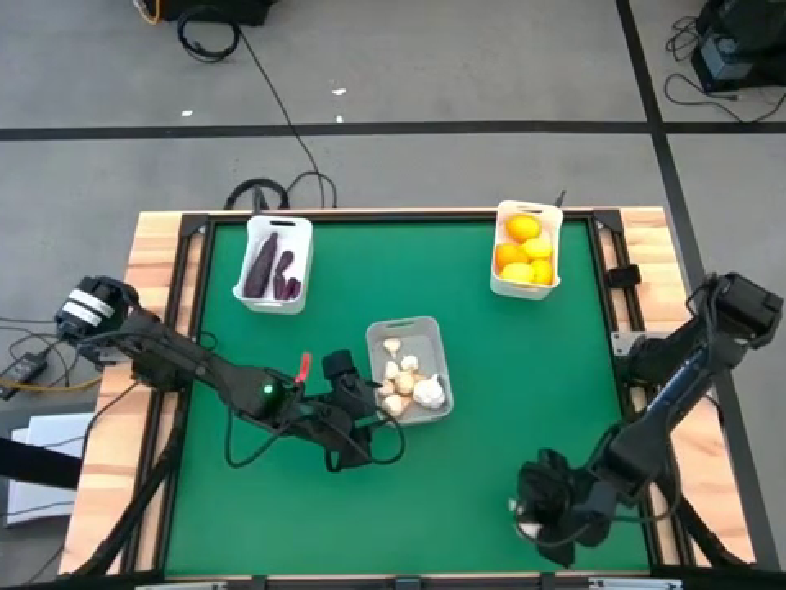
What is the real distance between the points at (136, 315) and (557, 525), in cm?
67.2
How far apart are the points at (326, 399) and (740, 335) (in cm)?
59.3
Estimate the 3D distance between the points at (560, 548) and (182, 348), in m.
0.604
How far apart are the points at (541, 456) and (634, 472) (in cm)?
19.2
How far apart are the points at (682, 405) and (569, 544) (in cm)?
27.1
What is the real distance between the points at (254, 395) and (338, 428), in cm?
12.5
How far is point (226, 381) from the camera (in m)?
0.712
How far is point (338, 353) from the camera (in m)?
0.855
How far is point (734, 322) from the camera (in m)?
0.691
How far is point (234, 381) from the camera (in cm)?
71.6
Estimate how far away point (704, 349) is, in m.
0.651
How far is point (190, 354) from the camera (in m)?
0.689
